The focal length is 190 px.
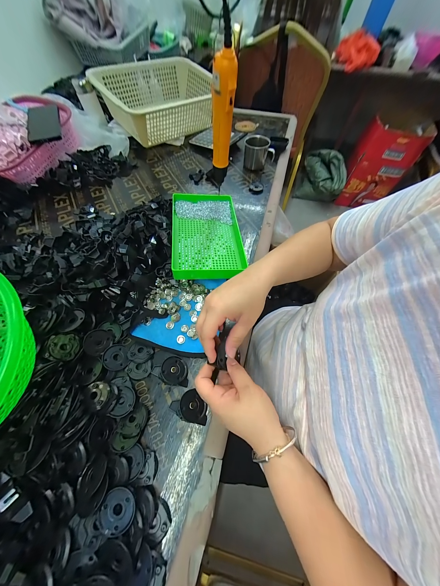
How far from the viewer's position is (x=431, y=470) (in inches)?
5.49

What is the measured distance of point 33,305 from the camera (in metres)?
0.330

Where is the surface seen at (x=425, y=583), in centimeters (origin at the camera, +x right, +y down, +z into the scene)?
(13.4, 19.0, 12.6)

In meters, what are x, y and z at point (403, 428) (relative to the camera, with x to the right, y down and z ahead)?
(0.152, 0.112, 0.161)

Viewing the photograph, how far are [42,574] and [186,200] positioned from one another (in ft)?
2.000

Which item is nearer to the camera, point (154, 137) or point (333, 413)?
point (333, 413)

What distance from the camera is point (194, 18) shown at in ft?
3.735

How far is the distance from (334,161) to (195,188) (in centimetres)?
116.2

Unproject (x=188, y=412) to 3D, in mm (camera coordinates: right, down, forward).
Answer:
(-46, 177, 286)

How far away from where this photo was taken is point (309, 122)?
2.926ft

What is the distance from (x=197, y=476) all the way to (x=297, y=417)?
16.1 centimetres

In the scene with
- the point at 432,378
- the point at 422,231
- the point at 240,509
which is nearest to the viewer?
the point at 432,378

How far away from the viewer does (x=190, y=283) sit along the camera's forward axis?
407 millimetres

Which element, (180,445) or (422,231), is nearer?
(422,231)

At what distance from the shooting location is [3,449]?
23.5 centimetres

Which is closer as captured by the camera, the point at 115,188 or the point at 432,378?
the point at 432,378

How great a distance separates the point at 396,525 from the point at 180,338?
30.8cm

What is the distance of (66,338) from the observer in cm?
30.6

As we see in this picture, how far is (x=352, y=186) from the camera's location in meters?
1.271

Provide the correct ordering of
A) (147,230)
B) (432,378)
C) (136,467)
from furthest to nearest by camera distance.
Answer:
(147,230) > (136,467) > (432,378)

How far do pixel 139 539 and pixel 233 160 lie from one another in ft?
2.727

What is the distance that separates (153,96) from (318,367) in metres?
1.017

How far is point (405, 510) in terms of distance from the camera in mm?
148
